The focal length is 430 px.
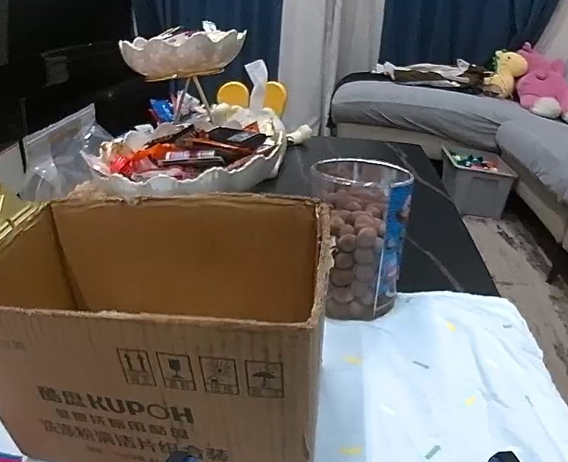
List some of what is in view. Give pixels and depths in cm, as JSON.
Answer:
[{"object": "cardboard box", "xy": [169, 373], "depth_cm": 19.3}]

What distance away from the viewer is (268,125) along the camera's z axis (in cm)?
65.1

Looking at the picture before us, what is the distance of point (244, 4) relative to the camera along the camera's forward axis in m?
2.363

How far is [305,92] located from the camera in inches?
100.23

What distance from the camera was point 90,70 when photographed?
1811 mm

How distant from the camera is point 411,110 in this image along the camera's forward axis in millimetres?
1792

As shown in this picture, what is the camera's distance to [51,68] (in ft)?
4.921

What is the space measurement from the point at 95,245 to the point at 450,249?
1.480 ft

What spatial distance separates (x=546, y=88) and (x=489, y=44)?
24.13 inches

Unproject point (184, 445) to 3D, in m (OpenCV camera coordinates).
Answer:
(-0.061, 0.119, 0.220)

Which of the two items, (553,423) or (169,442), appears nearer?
(169,442)

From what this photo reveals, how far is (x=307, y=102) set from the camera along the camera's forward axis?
8.434 feet

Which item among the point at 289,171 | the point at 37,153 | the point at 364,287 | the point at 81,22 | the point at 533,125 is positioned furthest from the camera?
the point at 81,22

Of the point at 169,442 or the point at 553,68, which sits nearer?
the point at 169,442

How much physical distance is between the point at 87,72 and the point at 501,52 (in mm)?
2210

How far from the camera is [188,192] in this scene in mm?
508

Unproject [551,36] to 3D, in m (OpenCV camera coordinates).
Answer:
(1.646, -1.411, 2.249)

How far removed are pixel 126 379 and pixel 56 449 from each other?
12.3cm
